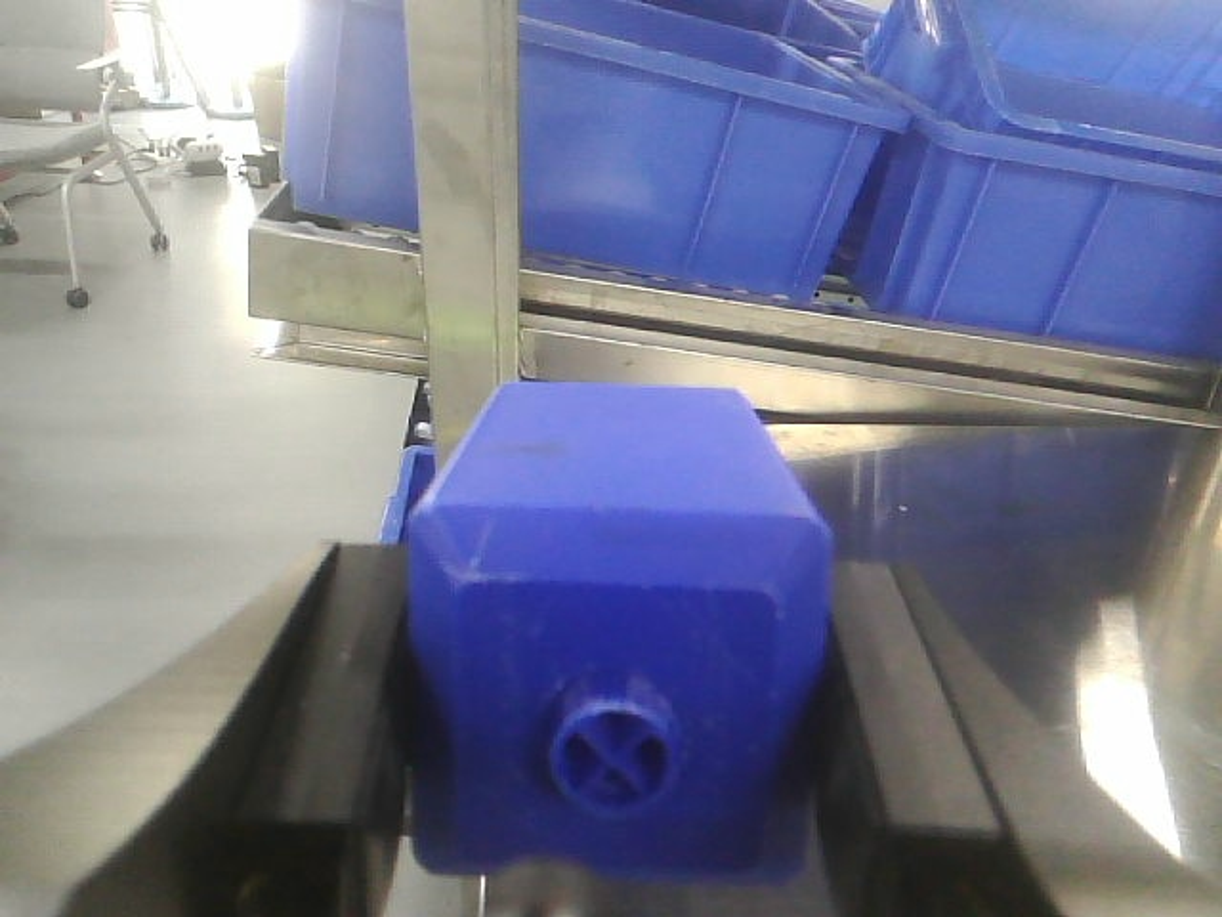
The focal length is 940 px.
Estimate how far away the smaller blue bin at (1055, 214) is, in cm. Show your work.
Real size ≈ 15.2 cm
Edge pixels: (1034, 333), (1067, 147)
Size in pixels = √((1067 - 1034)² + (333 - 147)²) = 189 px
Depth = focal length · real size / size in pixels = 940 · 15.2 / 189 = 75.6 cm
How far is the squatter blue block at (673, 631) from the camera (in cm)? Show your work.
Real size ≈ 4.1 cm
Edge pixels: (412, 625), (824, 636)
Size in pixels = √((824 - 412)² + (636 - 625)²) = 412 px
Depth = focal length · real size / size in pixels = 940 · 4.1 / 412 = 9.4 cm
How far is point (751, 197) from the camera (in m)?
0.748
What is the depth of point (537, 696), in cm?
9.0
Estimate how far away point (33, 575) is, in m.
1.569
